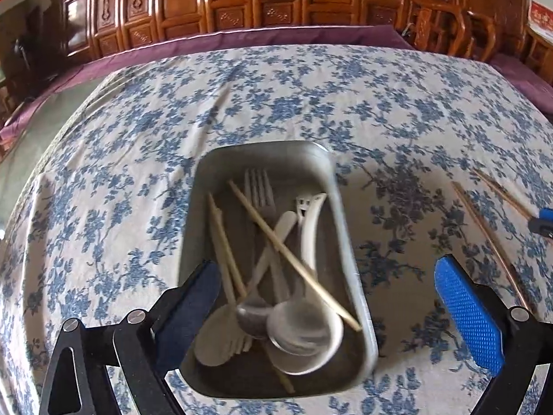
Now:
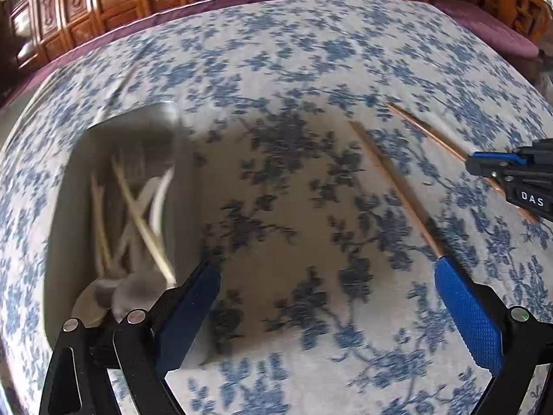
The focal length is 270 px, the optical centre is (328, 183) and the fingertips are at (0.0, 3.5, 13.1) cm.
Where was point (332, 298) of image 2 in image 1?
[451, 323]
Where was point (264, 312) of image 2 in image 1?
[403, 336]
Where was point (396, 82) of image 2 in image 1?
[479, 148]
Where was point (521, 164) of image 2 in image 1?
out of view
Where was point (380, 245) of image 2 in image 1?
[481, 283]
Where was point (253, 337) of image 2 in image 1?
[393, 357]
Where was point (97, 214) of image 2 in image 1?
[222, 237]
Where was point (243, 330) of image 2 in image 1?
[386, 351]
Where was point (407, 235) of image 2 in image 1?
[498, 277]
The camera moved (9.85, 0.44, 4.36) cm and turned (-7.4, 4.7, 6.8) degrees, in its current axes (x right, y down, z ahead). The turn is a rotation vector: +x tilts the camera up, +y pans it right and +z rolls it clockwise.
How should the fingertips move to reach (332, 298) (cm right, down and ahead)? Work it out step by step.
Same point in image 1: (451, 323)
Lens distortion: too large to triangulate
Depth by eye ≈ 17.0 cm
Right of the camera ≈ 0.2 cm
Down from the camera ≈ 7.7 cm
From the fingertips = (right, down, depth) - fingertips = (0.2, 7.7, 17.0) - (0.0, 3.5, 13.1) = (0.2, 4.2, 3.9) cm
Between the fingers? no
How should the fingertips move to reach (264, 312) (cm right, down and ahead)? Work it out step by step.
Same point in image 1: (403, 336)
Lens distortion: too large to triangulate
Depth by eye ≈ 16.1 cm
Right of the camera ≈ -4.2 cm
Down from the camera ≈ 8.6 cm
From the fingertips = (right, down, depth) - fingertips = (-4.2, 8.6, 16.1) - (0.0, 3.5, 13.1) = (-4.2, 5.1, 3.0) cm
Between the fingers? no
